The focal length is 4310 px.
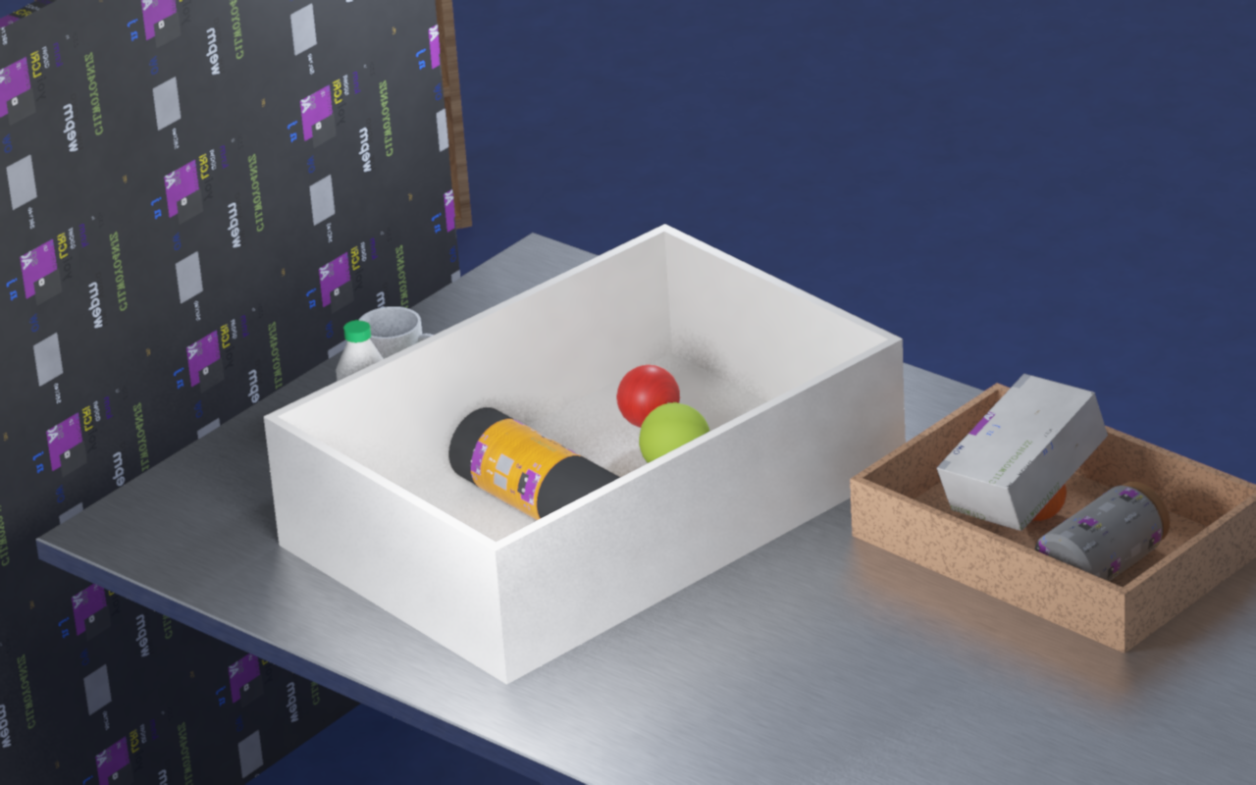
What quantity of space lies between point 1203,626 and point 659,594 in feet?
1.942

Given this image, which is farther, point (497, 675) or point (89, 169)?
point (89, 169)

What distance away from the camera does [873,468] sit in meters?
4.797

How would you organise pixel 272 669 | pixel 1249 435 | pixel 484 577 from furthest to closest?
pixel 1249 435
pixel 272 669
pixel 484 577

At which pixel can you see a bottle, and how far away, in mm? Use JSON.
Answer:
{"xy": [521, 464], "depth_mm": 4841}

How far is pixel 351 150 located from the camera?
5381 millimetres

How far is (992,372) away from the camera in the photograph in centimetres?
636.6

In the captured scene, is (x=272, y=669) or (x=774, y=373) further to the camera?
(x=272, y=669)

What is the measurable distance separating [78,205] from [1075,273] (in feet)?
6.772

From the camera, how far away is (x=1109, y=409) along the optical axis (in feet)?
20.521

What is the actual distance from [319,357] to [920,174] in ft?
5.661

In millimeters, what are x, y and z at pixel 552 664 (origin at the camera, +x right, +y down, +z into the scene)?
(-81, 293, 4636)

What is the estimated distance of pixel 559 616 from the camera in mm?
4628

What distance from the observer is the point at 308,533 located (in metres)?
4.813

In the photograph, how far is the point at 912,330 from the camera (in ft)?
21.282

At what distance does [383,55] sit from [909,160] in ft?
5.757

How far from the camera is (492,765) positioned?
558.5 centimetres

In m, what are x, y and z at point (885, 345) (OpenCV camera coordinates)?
(0.289, -0.052, 4.840)
